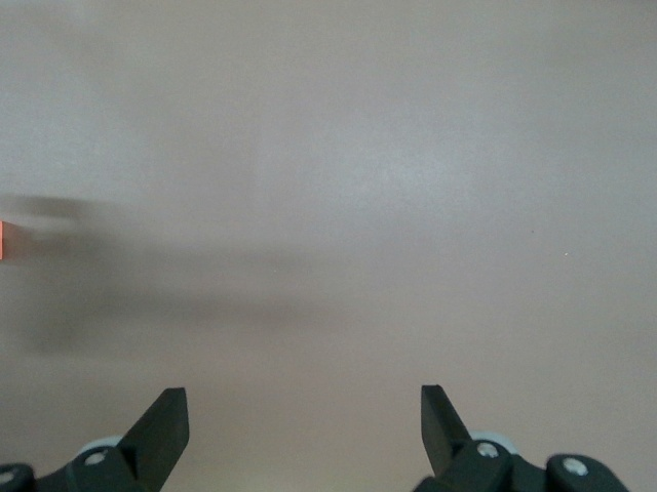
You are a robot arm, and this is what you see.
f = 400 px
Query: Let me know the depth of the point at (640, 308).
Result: Approximately 25.0 in.
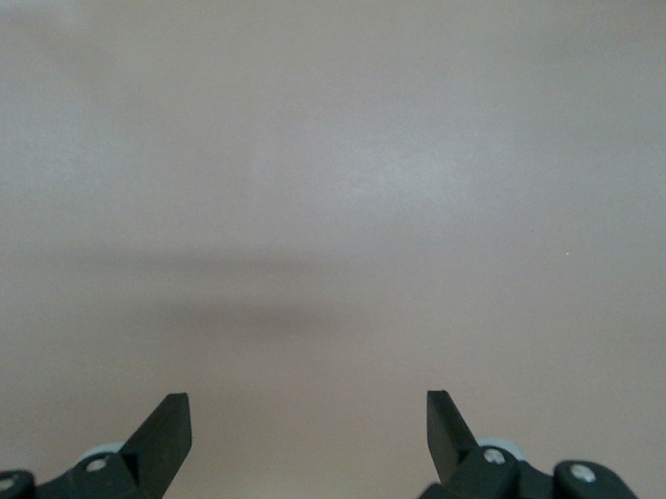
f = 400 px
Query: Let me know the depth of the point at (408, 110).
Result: Approximately 23.8 in.
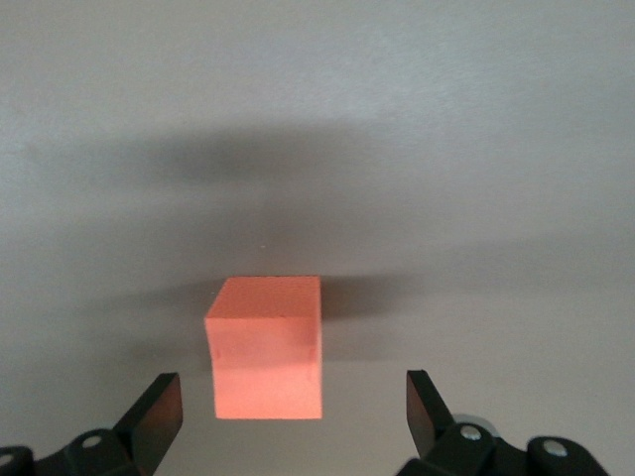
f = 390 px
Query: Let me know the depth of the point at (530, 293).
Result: Approximately 10.0 in.
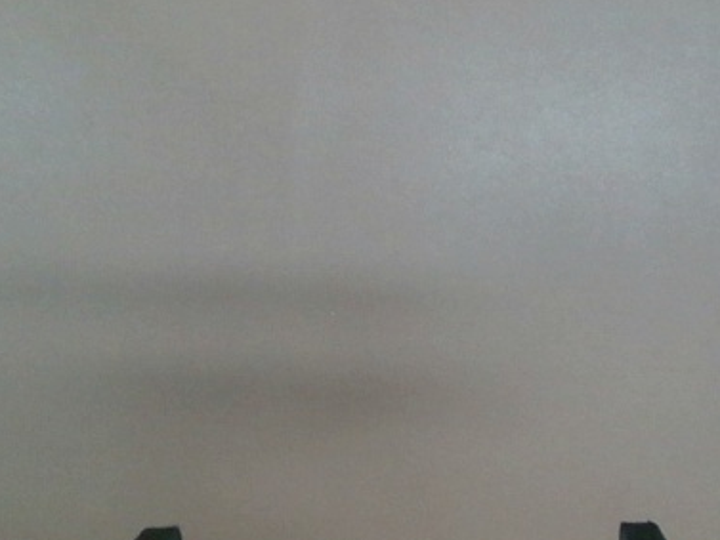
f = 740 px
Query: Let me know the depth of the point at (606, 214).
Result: Approximately 23.8 in.
